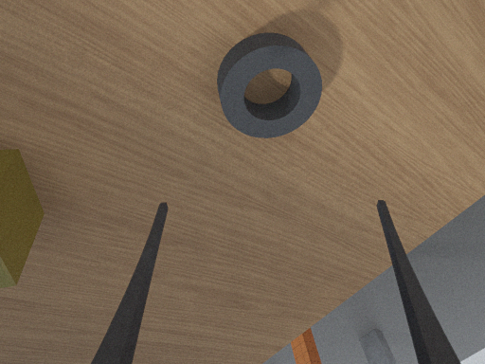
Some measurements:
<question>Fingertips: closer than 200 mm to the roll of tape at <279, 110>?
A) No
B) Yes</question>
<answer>B)</answer>
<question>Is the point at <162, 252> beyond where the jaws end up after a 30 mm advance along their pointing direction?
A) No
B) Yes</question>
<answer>B)</answer>
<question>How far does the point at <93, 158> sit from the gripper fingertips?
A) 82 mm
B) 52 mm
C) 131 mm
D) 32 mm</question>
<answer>C)</answer>
